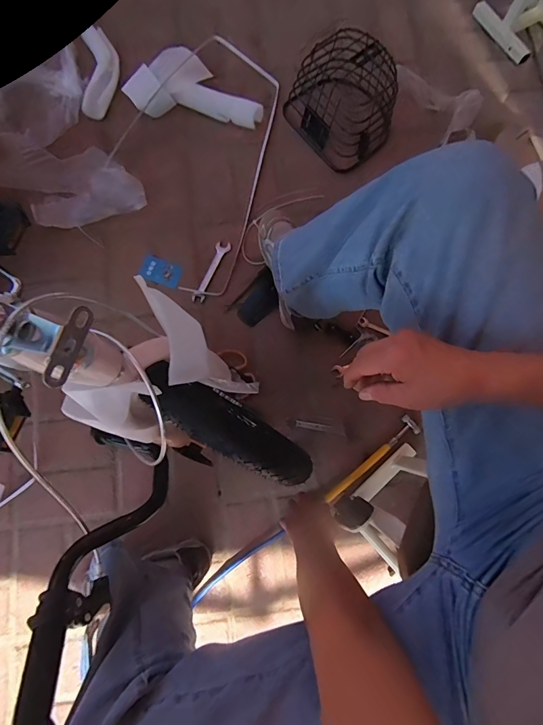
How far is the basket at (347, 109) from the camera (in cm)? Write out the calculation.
Edge pixels: (300, 137), (388, 50)
True size parallel to the image plane ~ 27.9 cm
Size in pixels = sqrt((388 - 300)**2 + (137 - 50)**2) = 124 px
Focal length ~ 380 px
Depth = focal length * true size / size in pixels = 380 * 27.9 / 124 = 85.5 cm
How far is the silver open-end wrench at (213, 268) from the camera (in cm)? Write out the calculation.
Edge pixels: (227, 243), (200, 303)
True size parallel to the image plane ~ 14.6 cm
Size in pixels = sqrt((227 - 200)**2 + (303 - 243)**2) = 66 px
Depth = focal length * true size / size in pixels = 380 * 14.6 / 66 = 84.1 cm
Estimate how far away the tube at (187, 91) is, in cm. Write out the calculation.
Edge pixels: (158, 56), (253, 129)
True size parallel to the image plane ~ 28.6 cm
Size in pixels = sqrt((253 - 158)**2 + (129 - 56)**2) = 120 px
Depth = focal length * true size / size in pixels = 380 * 28.6 / 120 = 90.6 cm
